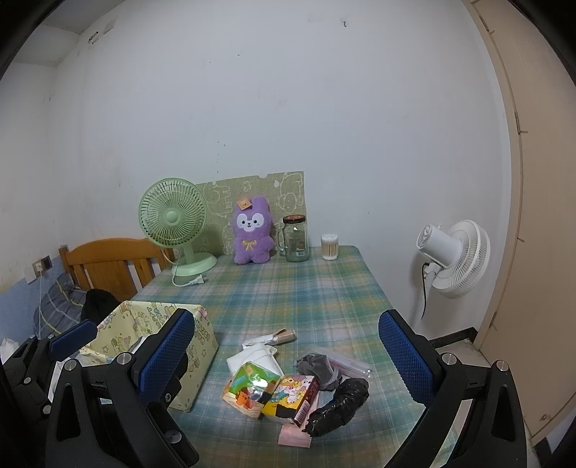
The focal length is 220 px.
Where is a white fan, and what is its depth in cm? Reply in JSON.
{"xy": [459, 252], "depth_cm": 58.2}
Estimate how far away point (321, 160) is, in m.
0.717
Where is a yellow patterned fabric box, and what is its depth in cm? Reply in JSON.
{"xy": [135, 319], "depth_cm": 36.3}
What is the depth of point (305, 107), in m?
0.651
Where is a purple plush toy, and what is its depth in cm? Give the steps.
Pixel: (252, 242)
Endpoints: (249, 207), (255, 262)
Span in the image = √((255 − 249)² + (262 − 207)²) = 55 px
True span ≈ 18.6 cm
Depth = focal length × true span / span in the image = 220 × 18.6 / 55 = 74.4 cm
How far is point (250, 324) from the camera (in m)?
0.437
